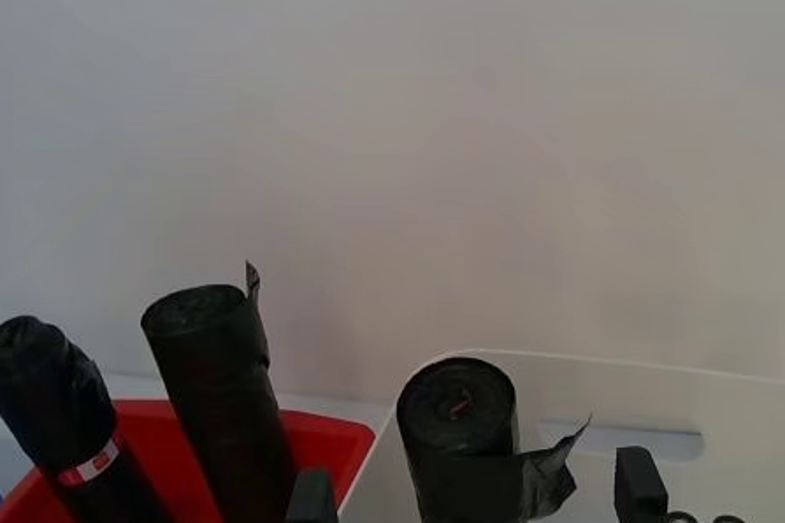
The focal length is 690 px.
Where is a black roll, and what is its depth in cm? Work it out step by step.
Location: (43, 385)
Edges: (42, 471), (116, 422)
Size in the image = sqrt((116 - 42)**2 + (471 - 422)**2) = 89 px
Actual size ~ 4.1 cm
Depth = focal length * actual size / size in the image = 690 * 4.1 / 89 = 31.8 cm
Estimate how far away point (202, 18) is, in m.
0.354
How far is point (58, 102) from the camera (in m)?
0.406
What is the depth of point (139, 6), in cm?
35.9
